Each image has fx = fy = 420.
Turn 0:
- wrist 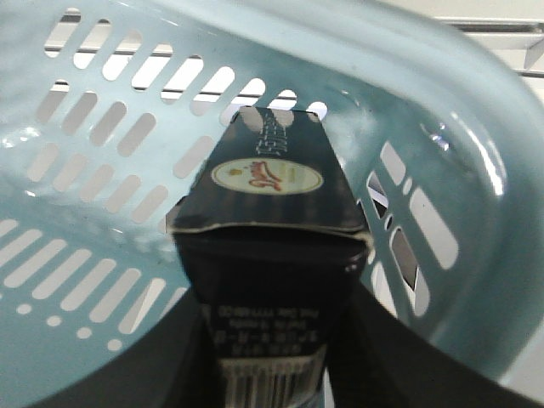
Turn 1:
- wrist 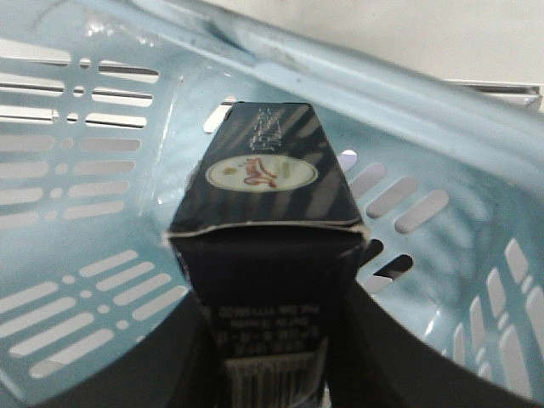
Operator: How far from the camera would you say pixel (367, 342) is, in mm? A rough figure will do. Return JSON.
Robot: {"value_mm": 77}
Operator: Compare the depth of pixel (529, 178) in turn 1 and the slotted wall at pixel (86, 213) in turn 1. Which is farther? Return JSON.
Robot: {"value": "slotted wall at pixel (86, 213) in turn 1"}
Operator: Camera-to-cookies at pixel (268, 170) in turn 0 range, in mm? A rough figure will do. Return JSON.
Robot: {"value_mm": 107}
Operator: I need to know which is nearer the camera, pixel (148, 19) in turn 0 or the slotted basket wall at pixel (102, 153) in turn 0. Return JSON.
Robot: {"value": "pixel (148, 19) in turn 0"}
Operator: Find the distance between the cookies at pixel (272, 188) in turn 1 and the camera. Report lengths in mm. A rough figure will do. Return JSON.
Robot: {"value_mm": 94}
